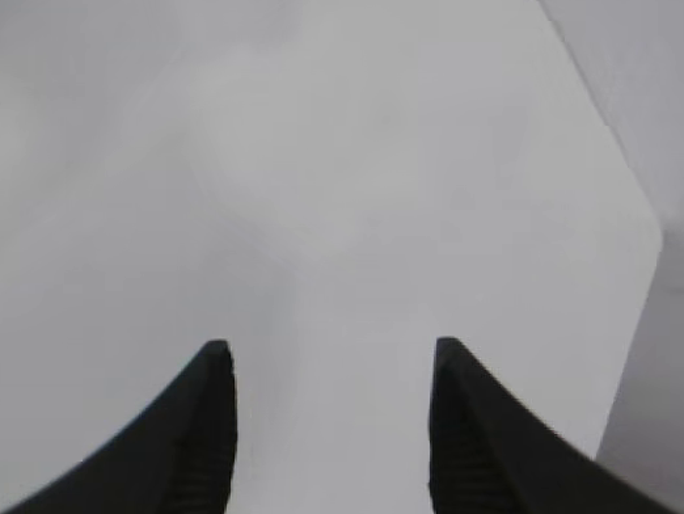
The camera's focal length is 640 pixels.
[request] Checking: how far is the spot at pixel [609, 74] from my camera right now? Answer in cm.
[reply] 47.8
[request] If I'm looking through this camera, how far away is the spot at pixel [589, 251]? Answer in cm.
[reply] 48.7
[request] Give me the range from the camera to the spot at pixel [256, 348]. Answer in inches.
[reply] 11.5
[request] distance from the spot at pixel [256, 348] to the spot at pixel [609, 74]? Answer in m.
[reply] 0.349
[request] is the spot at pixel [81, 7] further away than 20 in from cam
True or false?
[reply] false
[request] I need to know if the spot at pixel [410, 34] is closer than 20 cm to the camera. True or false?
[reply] false
